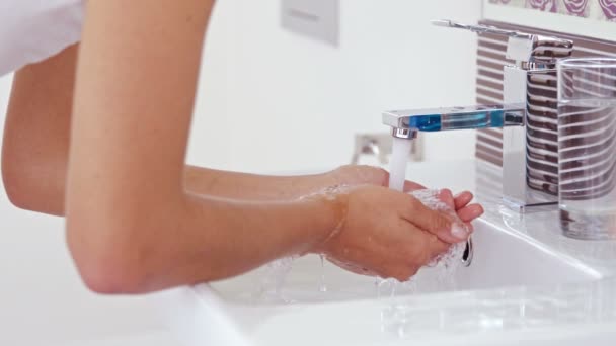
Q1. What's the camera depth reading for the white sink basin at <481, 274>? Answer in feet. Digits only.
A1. 5.0

